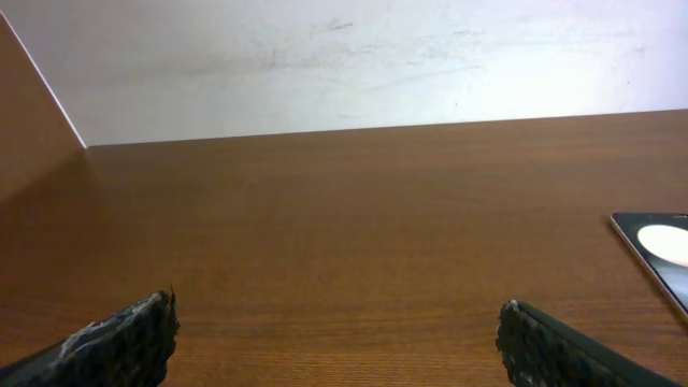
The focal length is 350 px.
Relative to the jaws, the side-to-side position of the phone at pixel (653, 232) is 11.8 inches to the right.
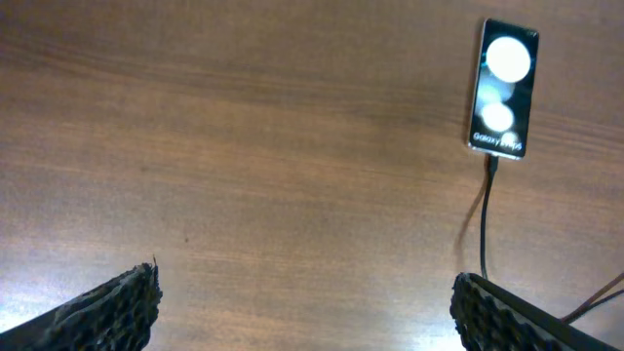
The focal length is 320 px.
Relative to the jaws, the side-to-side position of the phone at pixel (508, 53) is 9.5 inches to the right.
